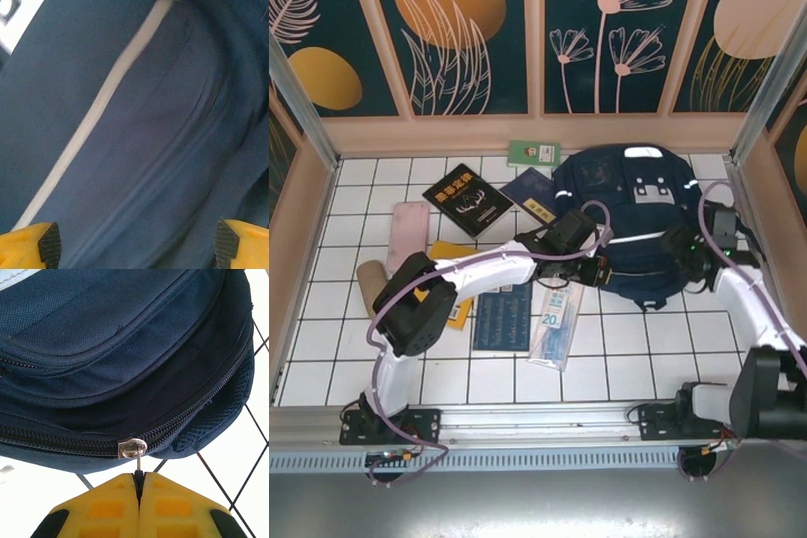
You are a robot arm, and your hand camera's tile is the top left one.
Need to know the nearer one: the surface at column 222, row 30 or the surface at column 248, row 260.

The surface at column 248, row 260

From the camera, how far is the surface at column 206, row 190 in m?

0.190 metres

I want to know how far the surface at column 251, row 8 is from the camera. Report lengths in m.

0.177 metres

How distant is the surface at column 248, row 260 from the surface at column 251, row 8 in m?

0.165 metres

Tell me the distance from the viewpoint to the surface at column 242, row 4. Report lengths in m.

0.178 metres

